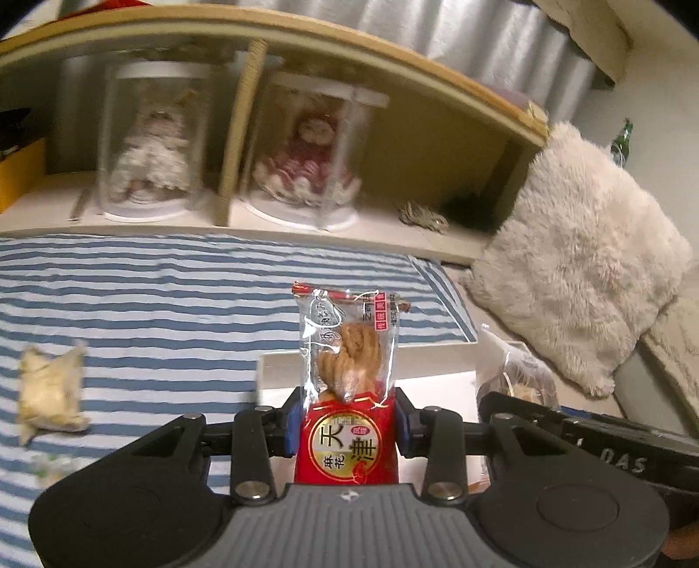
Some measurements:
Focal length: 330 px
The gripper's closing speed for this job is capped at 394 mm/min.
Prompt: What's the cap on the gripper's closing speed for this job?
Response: The closing speed is capped at 394 mm/min.

Prompt: How far does the low wooden shelf at (393, 74) lie from the point of view of this shot in inches?
Response: 13.0

Prompt: Depth comparison between the white tray at (280, 372) and the red twist-snack packet at (348, 385): which is farther?
Response: white tray

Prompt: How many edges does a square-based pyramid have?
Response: A square-based pyramid has eight edges.

Prompt: I'd like to know which is nearer the camera: the blue-striped cloth at (153, 297) or the fluffy cream cushion at (581, 262).
Response: blue-striped cloth

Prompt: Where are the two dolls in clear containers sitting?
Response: On the wooden shelf

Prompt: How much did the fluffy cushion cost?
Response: I can't tell its price from a photo.

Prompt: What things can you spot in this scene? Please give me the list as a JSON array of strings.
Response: ["red and clear snack packet", "black gripper", "white box", "striped cloth", "yellowish packet", "wooden shelf", "dolls in clear containers", "fluffy cushion", "green bottle"]

